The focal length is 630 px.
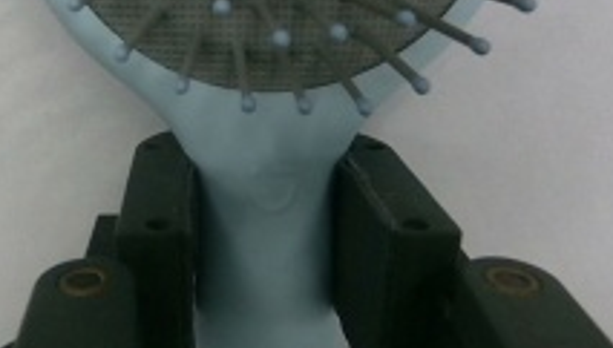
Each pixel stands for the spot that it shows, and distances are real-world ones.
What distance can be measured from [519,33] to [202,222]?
0.212ft

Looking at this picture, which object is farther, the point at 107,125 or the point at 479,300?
the point at 107,125

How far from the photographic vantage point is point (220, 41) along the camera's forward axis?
0.255 feet

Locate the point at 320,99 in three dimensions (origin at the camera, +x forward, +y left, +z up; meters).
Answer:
(0.083, -0.002, 0.010)

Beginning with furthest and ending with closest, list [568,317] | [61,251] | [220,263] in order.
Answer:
[61,251] → [220,263] → [568,317]

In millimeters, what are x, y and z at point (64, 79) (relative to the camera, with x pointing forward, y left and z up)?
(103, 42, 16)

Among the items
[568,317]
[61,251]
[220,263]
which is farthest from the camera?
[61,251]

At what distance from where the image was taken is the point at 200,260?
0.09 meters

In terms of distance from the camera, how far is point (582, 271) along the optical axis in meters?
0.12

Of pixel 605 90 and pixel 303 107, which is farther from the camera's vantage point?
pixel 605 90

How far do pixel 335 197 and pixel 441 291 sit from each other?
0.02m

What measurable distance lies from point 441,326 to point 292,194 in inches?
1.00

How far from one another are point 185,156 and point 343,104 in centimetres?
2.3

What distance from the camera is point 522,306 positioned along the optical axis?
71mm

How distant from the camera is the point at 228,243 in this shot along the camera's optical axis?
0.09 m

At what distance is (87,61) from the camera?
103 millimetres

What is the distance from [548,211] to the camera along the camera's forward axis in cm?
12.1

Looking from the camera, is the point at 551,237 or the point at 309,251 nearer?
the point at 309,251

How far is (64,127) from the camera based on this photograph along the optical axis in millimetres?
105

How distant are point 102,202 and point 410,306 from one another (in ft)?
0.19

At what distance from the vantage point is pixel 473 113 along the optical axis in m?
0.12

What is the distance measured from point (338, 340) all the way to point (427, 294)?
24 mm

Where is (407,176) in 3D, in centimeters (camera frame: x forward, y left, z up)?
(8.7, -1.3, 0.0)
